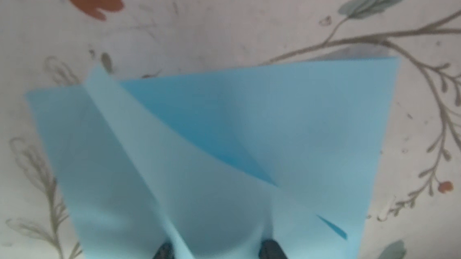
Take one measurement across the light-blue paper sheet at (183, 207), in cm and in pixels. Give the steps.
Physical size ≈ 9.9 cm
Endpoints: (68, 211), (370, 201)
Size in pixels = √((370 - 68)² + (211 - 201)²) = 302 px
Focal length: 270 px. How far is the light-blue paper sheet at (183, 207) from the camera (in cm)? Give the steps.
Distance from the camera = focal length · physical size / size in pixels = 270 · 9.9 / 302 = 8.9 cm
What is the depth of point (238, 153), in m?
0.081
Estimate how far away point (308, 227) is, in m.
0.096
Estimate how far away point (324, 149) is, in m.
0.085
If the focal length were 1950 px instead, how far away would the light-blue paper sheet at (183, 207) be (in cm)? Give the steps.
Distance from the camera = focal length · physical size / size in pixels = 1950 · 9.9 / 302 = 63.9 cm
